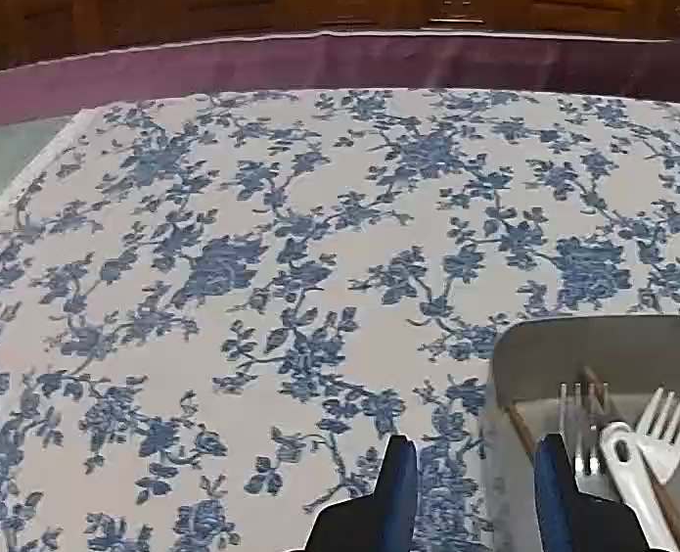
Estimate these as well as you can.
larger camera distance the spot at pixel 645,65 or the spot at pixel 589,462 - the spot at pixel 645,65
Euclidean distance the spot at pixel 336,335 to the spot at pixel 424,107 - 29.7 cm
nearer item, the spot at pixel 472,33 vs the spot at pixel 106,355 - the spot at pixel 106,355
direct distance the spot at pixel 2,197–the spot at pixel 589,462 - 51.5 cm
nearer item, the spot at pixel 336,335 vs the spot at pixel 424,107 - the spot at pixel 336,335
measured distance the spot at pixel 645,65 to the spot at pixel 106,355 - 97.7 cm
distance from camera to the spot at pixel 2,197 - 48.8 cm
